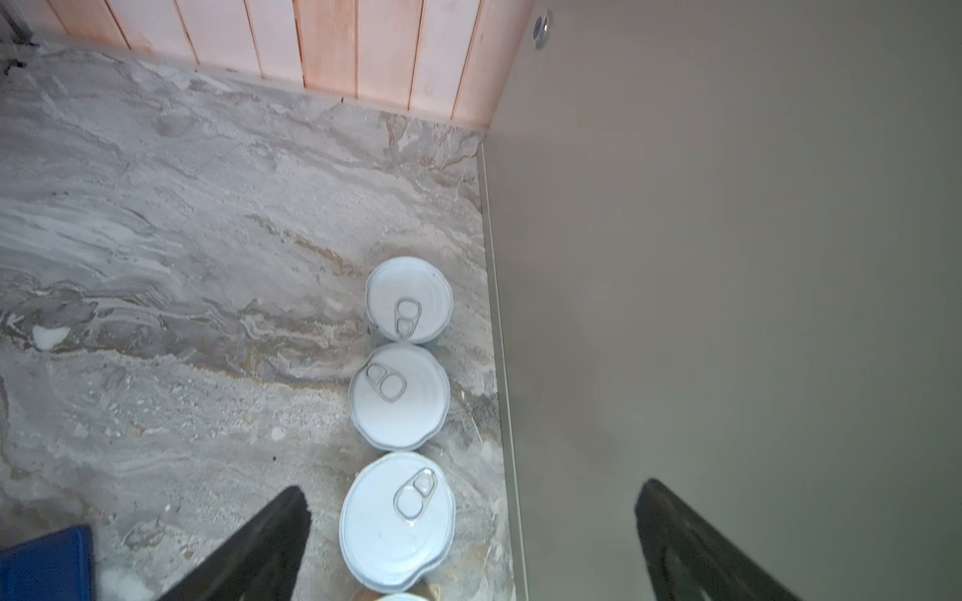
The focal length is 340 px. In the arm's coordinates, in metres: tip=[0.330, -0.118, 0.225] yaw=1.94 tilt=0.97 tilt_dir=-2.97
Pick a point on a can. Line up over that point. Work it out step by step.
Can: pixel (396, 531)
Spot straight below the gripper: (405, 502)
Gap right in the picture ≈ -0.005 m
Gap up in the picture ≈ -0.016 m
Picture right, in the arm's axes = (cos(yaw), sin(yaw)) = (cos(1.94), sin(1.94)) = (-0.361, 0.933)
Picture up, in the arm's axes = (-sin(yaw), cos(yaw)) = (-0.933, -0.361)
Move = gap right · picture right + gap up · picture up = -0.005 · (-0.361, 0.933) + (-0.016) · (-0.933, -0.361) = (0.017, 0.001) m
Goal = tip + move = (0.330, -0.118) + (0.017, 0.001) = (0.347, -0.117) m
Length of the move = √(0.017² + 0.001²) = 0.017 m
Already lined up (within 0.02 m)? 0.017 < 0.02, so yes
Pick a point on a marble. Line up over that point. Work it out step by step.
Marble: pixel (208, 205)
Spot straight below the gripper: (405, 502)
Gap right in the picture ≈ -0.204 m
Gap up in the picture ≈ 0.241 m
Picture right, in the arm's axes = (cos(yaw), sin(yaw)) = (cos(1.94), sin(1.94)) = (-0.361, 0.933)
Picture up, in the arm's axes = (-sin(yaw), cos(yaw)) = (-0.933, -0.361)
Move = gap right · picture right + gap up · picture up = -0.204 · (-0.361, 0.933) + 0.241 · (-0.933, -0.361) = (-0.151, -0.277) m
Goal = tip + move = (0.330, -0.118) + (-0.151, -0.277) = (0.179, -0.395) m
Length of the move = √((-0.151)² + (-0.277)²) = 0.315 m
Already lined up (within 0.02 m)? 0.315 ≥ 0.02, so no
